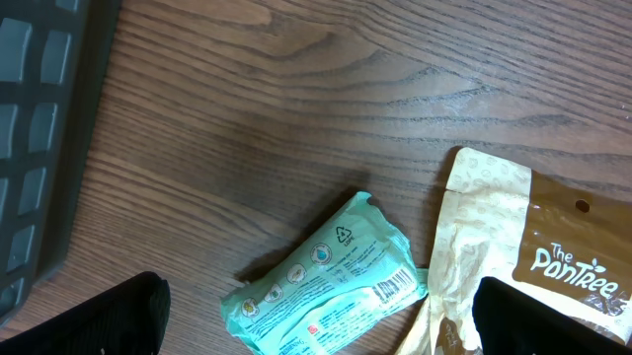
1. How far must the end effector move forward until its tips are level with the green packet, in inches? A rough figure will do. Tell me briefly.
3 inches from the fingertips.
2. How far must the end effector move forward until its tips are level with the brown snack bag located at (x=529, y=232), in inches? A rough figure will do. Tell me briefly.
3 inches from the fingertips.
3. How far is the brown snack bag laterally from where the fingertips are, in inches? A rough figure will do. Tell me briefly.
5 inches to the right, approximately.
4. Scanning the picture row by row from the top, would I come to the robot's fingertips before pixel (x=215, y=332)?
Yes.
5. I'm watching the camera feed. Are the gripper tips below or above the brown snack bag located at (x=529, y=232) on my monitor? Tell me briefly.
In the frame, the gripper tips are below the brown snack bag located at (x=529, y=232).
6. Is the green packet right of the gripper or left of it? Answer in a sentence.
That's right.
